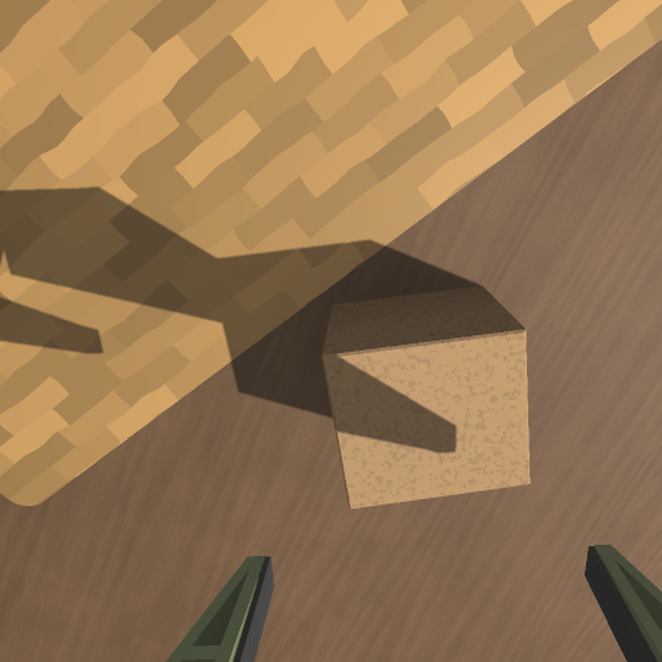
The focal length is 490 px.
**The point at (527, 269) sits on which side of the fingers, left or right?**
right

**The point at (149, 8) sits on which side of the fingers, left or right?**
left

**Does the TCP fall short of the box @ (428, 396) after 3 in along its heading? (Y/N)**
N

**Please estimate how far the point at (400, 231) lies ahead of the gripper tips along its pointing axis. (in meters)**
0.099 m

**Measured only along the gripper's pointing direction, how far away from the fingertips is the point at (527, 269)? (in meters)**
0.102 m

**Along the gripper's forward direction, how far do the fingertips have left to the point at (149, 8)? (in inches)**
3.7 in

